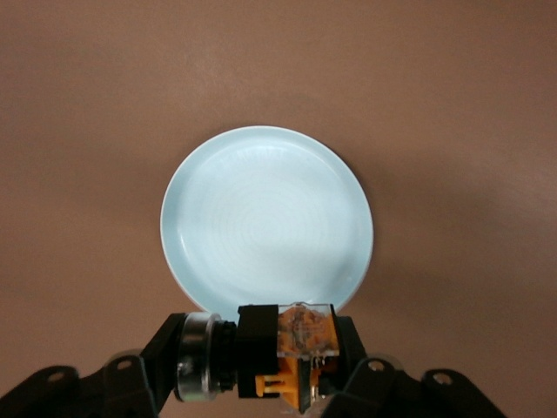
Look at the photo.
Order the spot at pixel (296, 341) and pixel (26, 178) by distance to the camera: which is closest? Answer: spot at pixel (296, 341)
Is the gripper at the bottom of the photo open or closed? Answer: Closed around objects
Taking depth into account, what's the distance between pixel (76, 165) and the spot at pixel (296, 341), in centimeters? Digits only. Answer: 29.5
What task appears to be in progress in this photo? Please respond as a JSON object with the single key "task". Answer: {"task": "holding a small item near a plate, possibly to place it there"}
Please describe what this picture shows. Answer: A black gripper holds a small item with orange and clear parts, along with a silver and black cylindrical part, in front of a round, pale plate on a plain brown surface.
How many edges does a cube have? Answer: Twelve edges
